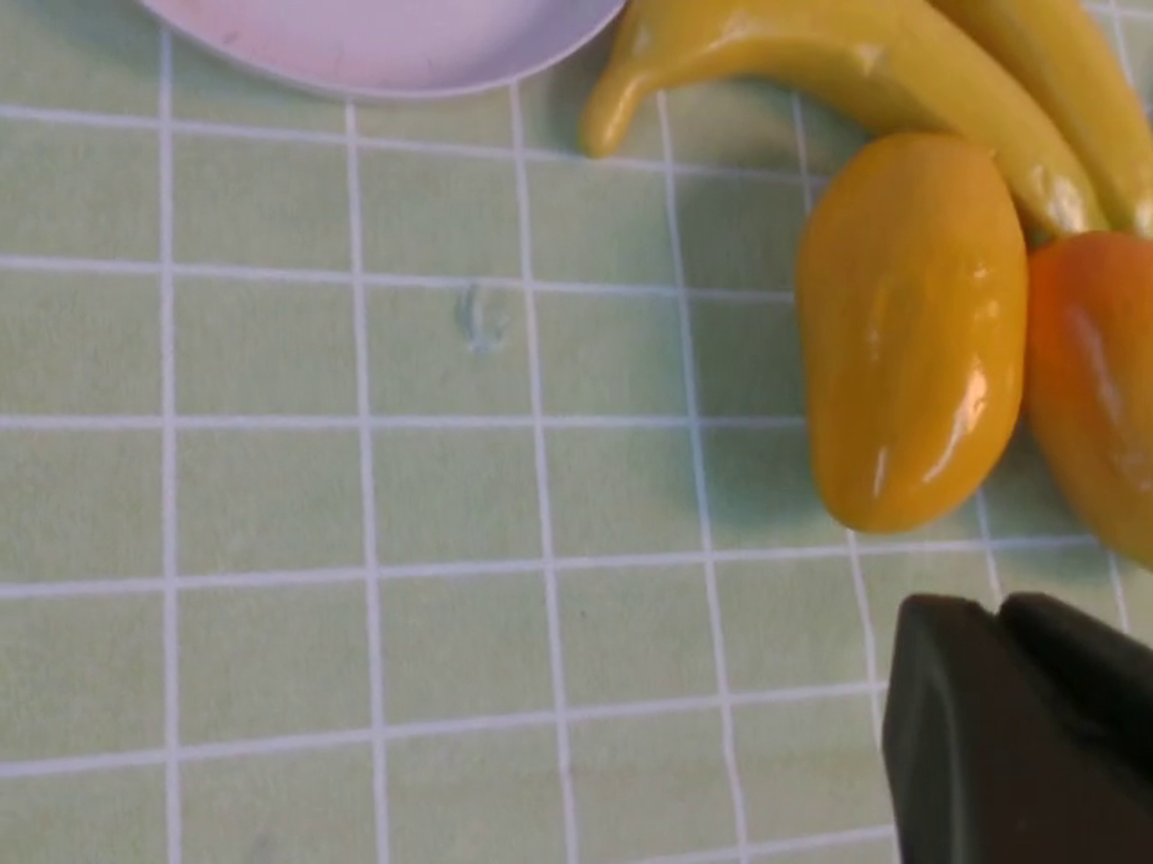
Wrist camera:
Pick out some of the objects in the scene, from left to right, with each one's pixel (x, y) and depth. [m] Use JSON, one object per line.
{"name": "pink plate", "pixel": [355, 49], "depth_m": 0.307}
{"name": "yellow banana", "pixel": [887, 65], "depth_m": 0.334}
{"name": "yellow mango", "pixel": [914, 265], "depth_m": 0.292}
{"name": "yellow banana", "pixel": [1054, 49], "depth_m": 0.364}
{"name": "orange mango", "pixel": [1089, 387], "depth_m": 0.317}

